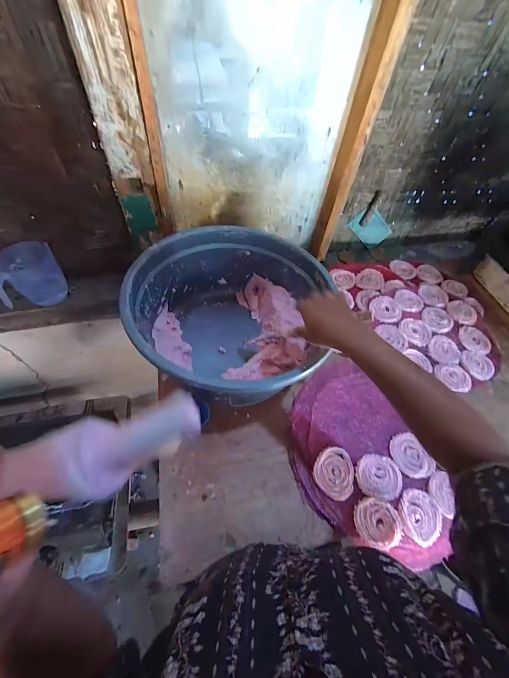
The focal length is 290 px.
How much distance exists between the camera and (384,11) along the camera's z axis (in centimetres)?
51.1

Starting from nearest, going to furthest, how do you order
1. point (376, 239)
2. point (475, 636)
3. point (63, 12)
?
point (475, 636)
point (63, 12)
point (376, 239)

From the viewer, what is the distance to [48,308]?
2.825 ft

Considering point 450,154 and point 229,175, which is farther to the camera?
point 450,154

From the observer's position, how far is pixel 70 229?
0.800 metres

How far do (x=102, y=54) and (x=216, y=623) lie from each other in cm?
77.4

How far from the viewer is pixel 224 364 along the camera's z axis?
2.320 feet

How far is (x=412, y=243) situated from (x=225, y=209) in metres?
0.714

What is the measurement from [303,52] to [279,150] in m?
0.174

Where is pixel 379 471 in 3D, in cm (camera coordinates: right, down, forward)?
(23.6, 25.2, 54.1)

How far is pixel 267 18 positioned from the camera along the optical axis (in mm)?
512

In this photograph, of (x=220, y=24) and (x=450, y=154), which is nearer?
(x=220, y=24)

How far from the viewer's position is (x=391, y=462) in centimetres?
54.9

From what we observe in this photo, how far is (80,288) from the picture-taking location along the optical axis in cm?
89.3

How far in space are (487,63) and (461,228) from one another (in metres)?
0.557

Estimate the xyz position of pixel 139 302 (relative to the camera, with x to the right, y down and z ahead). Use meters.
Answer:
(-0.225, -0.071, 0.560)

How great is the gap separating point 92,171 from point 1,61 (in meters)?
0.209

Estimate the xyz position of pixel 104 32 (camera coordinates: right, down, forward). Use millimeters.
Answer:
(-233, -477, 445)

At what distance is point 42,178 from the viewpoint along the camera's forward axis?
67.6cm

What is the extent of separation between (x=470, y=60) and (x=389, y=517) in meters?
1.006

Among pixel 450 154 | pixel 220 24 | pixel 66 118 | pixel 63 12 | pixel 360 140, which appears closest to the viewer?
pixel 63 12

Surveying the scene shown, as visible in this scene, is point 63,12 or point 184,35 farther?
point 184,35

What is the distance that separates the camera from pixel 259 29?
520mm
